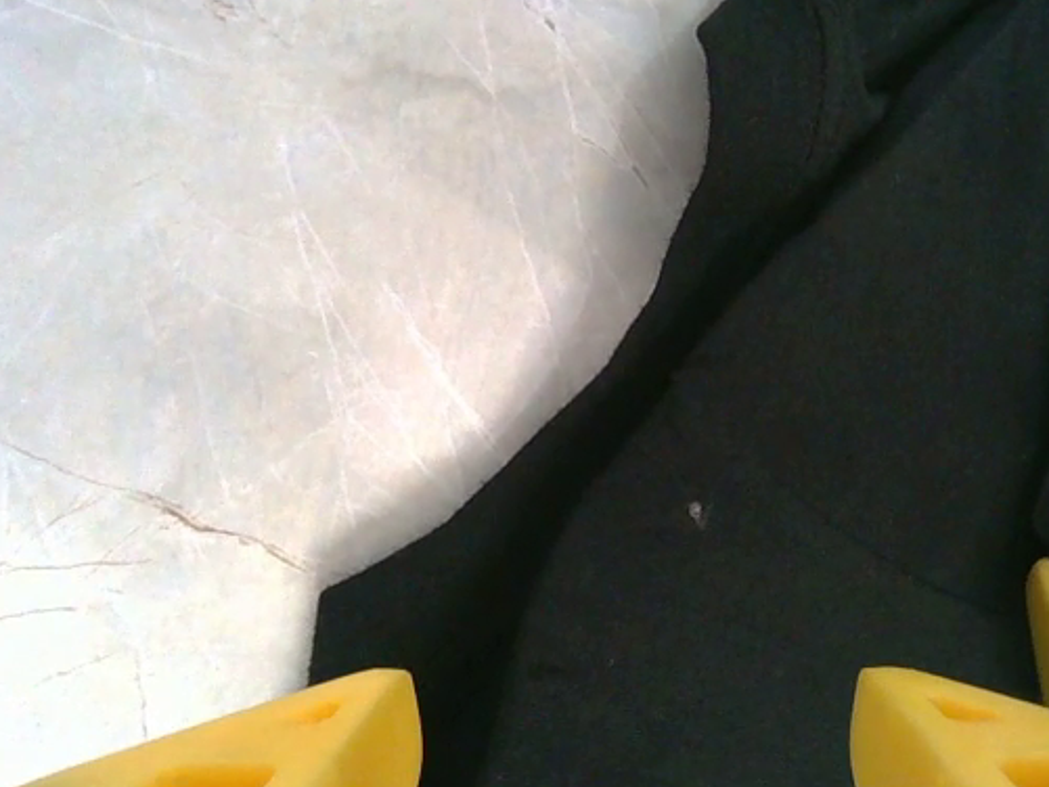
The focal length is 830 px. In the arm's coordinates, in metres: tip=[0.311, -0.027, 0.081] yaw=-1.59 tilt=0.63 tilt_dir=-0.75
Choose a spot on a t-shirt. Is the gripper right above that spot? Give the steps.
T-shirt: pixel (913, 317)
Spot straight below the gripper: (487, 599)
Error right in the picture ≈ 0.094 m
Error up in the picture ≈ 0.054 m
Picture right, in the arm's axes = (cos(yaw), sin(yaw)) = (cos(-1.59), sin(-1.59)) = (-0.019, -1.000)
Picture up, in the arm's axes = (-sin(yaw), cos(yaw)) = (1.000, -0.019)
Move = error right · picture right + error up · picture up = 0.094 · (-0.019, -1.000) + 0.054 · (1.000, -0.019) = (0.052, -0.095) m
New position = tip + move = (0.311, -0.027) + (0.052, -0.095) = (0.363, -0.122) m
Distance to move = √(0.052² + (-0.095)²) = 0.108 m
Lined up (within 0.02 m)? 0.108 ≥ 0.02, so no
